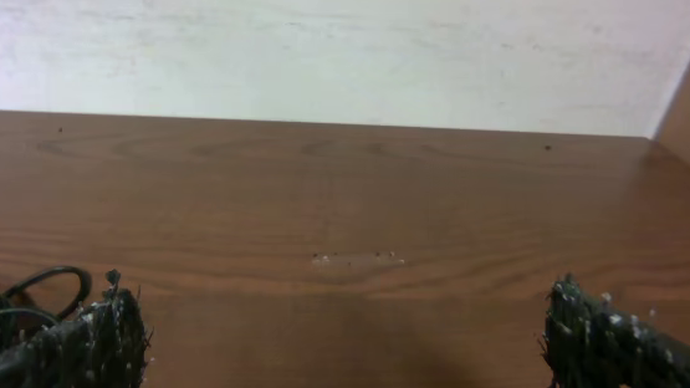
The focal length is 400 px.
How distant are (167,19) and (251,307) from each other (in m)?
0.40

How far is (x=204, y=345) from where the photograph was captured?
279mm

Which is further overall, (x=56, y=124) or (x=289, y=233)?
(x=56, y=124)

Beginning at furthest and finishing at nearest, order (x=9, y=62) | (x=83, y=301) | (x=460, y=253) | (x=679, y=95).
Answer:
(x=679, y=95)
(x=9, y=62)
(x=460, y=253)
(x=83, y=301)

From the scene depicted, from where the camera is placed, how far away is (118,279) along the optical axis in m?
0.32

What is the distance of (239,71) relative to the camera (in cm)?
54.9

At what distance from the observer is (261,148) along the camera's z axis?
532mm

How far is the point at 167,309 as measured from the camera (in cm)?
30.3

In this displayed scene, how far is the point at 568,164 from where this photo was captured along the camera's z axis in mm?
535

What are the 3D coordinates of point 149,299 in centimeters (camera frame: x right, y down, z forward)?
(-15.2, 8.2, 31.1)

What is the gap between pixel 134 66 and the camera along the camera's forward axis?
21.06 inches

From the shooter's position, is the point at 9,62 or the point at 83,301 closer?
the point at 83,301

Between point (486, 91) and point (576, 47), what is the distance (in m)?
0.13

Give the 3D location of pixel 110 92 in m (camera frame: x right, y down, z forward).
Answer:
(-0.329, -0.142, 0.552)

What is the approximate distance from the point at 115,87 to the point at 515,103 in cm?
57.5

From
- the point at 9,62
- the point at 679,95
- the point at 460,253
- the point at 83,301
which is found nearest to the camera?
the point at 83,301

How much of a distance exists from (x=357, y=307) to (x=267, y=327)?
0.07m

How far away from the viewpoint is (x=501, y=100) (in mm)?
595

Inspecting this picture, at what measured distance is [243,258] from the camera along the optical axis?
1.164ft

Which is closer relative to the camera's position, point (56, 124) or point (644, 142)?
point (56, 124)

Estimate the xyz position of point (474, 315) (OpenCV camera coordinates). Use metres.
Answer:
(0.099, 0.093, 0.314)

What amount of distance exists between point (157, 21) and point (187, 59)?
5.6 cm

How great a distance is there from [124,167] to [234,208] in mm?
167
